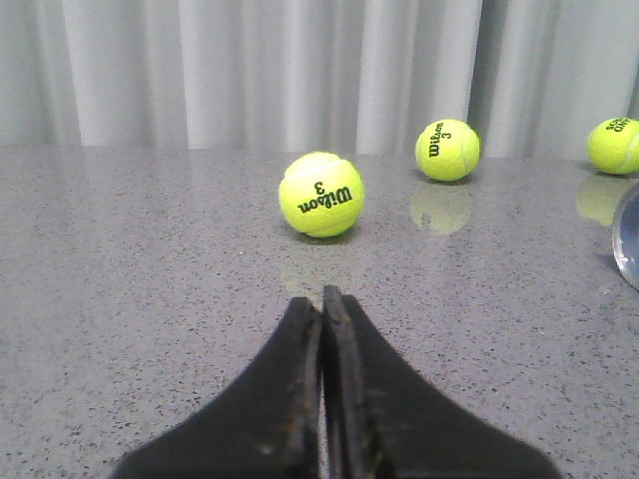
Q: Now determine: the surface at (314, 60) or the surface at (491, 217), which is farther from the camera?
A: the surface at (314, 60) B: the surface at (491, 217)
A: A
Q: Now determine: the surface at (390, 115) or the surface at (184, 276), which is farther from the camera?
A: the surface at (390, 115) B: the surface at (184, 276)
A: A
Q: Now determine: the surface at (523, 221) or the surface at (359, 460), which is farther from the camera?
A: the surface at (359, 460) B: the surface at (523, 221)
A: B
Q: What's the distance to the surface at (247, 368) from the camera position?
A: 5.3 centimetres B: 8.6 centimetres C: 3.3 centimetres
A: B
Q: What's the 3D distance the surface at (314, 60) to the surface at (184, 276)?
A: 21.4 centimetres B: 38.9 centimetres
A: B
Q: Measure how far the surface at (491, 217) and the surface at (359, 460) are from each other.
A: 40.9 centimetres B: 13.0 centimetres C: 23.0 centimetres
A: A
